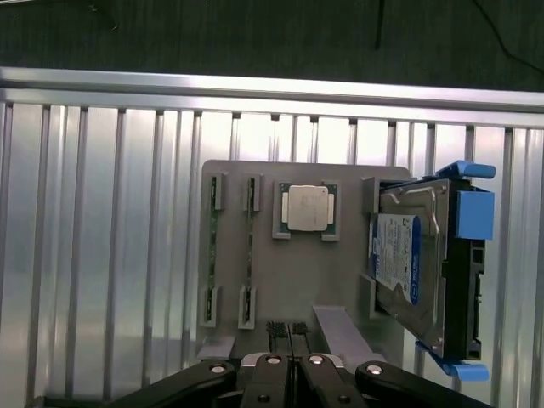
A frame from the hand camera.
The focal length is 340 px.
Operator: How far off is the holder located at x=280, y=280 from whoever took this picture in centimeters?
Robot: 33.2 cm or so.
Operator: How far off is the hard drive located at x=408, y=264 from whoever took this picture in centimeters?
Robot: 23.1 cm or so.
Operator: How far off is the processor located at x=306, y=207 from whoever took this picture in centimeters?
Robot: 31.9 cm or so.
Operator: How far off is the worktop located at x=110, y=212 from whoever took this picture in centimeters?
Robot: 34.3 cm or so.
Operator: How far off is the spot at pixel x=323, y=15 from whoever took this picture in centimeters?
Robot: 119.1 cm or so.
